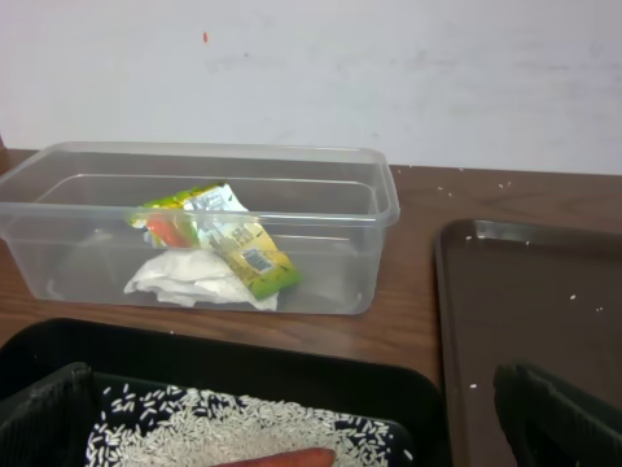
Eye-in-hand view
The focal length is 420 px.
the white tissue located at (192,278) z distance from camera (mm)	331
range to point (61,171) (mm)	401
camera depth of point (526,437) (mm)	86
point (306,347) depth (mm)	321
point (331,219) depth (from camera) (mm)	289
